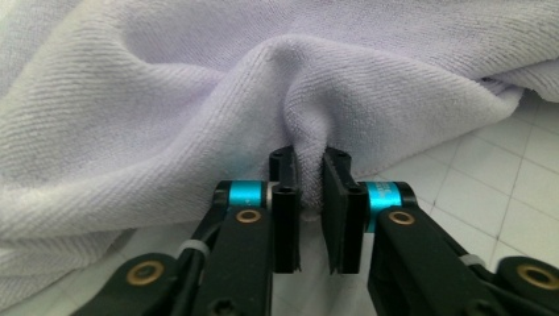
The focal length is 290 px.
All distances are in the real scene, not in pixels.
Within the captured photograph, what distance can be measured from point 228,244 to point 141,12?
0.105 metres

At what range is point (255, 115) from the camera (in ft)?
0.336

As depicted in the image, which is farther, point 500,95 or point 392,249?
point 500,95

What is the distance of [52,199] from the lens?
0.089 metres

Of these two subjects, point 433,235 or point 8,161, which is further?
point 8,161

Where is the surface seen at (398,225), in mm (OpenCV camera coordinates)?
(29, 17, 70)

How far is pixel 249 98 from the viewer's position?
0.098 metres

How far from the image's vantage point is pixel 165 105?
0.373ft

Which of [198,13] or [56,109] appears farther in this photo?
[198,13]

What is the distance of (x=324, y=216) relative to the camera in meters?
0.097

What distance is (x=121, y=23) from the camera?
4.28 inches

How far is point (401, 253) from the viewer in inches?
2.45

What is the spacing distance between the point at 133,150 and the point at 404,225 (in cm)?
9.3

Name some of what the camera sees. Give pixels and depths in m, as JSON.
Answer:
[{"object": "towel", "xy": [310, 98], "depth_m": 0.103}]

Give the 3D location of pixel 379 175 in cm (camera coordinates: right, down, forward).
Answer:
(5.0, 0.9, 14.6)

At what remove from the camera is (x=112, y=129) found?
0.107 m

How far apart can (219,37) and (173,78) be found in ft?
0.147

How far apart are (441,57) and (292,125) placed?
7.9cm
